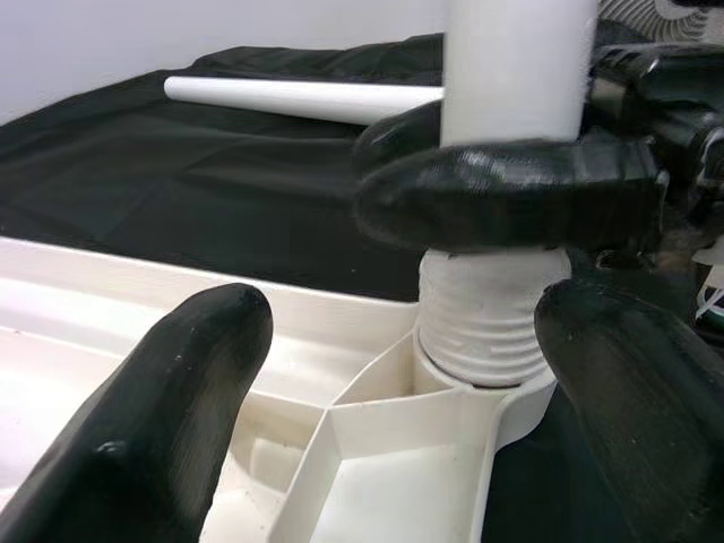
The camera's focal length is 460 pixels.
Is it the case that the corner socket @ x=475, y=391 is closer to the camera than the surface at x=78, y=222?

yes

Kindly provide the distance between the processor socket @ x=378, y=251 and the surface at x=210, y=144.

not in this picture

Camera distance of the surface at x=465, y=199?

4.1 in

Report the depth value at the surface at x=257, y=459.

7.0 in

